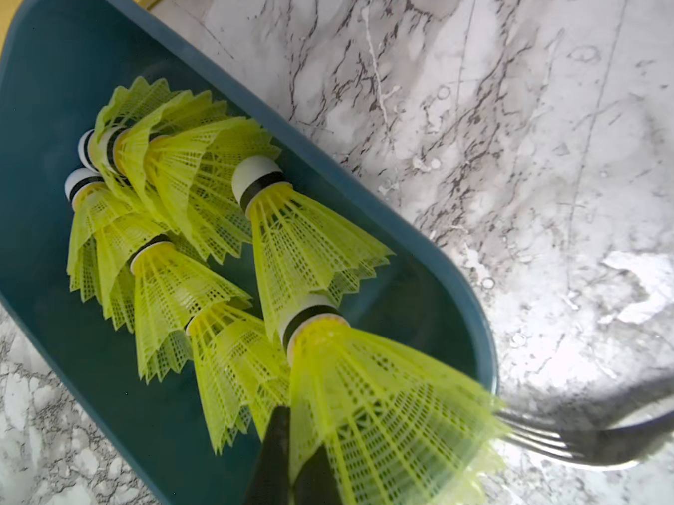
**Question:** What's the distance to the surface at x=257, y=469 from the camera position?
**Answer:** Maybe 72 millimetres.

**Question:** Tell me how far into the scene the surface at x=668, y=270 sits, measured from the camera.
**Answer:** It's about 150 millimetres away.

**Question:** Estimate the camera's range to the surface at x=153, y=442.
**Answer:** It's about 160 millimetres away.

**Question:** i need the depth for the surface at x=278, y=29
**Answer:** I'd say 165 millimetres.

